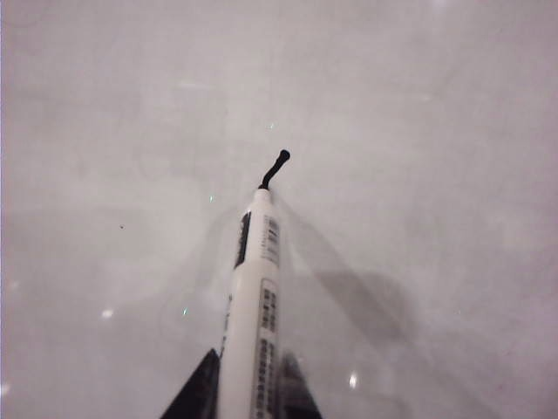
Would the whiteboard at pixel 418,131 be more than 7 cm from the camera in this shot? Write 1 for yes and 0 for no.
Answer:
1
How far apart are the point at 79,326 and the whiteboard at pixel 418,131 in real space, point to point in cm? Digits only.
Answer:
19.7
If I'm looking through this camera, how far away is the point at 35,309 in cm? Digits only.
Answer:
22.2
Guess how far the point at 79,326 is from the lens. (in cm) Digits only.
Answer:
21.6
Please compare the point at 119,249 and the point at 417,372 and say which is nearer to the camera.
Answer:
point at 417,372
From where this photo was taken, how far away is the point at 176,373 in cm? Digits only.
Answer:
20.5
The point at 417,372 to the point at 369,361, how far in cm? Digits only.
Answer:
2.0
What's the distance between the point at 35,309 and the point at 176,373 in cm? Digits only.
Answer:
9.0
